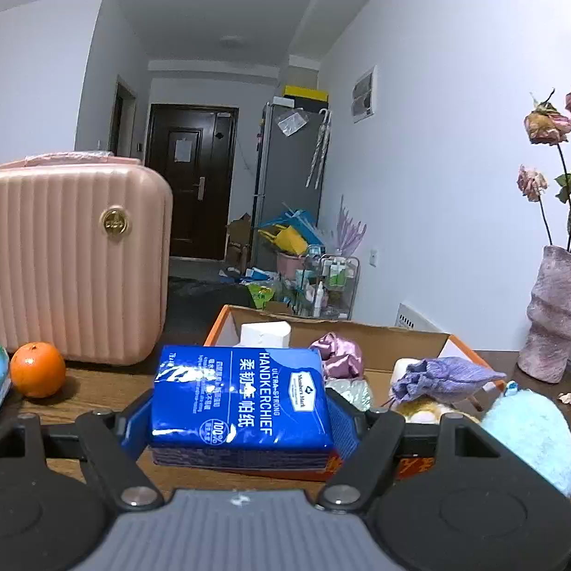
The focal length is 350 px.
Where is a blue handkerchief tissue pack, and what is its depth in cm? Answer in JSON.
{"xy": [241, 401], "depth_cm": 12.9}
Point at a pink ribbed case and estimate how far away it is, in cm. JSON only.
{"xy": [58, 265], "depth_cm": 33.2}
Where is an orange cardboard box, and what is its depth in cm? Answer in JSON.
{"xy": [462, 346], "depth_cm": 39.1}
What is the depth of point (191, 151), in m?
4.149
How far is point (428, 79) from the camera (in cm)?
110.6
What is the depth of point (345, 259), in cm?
190.2
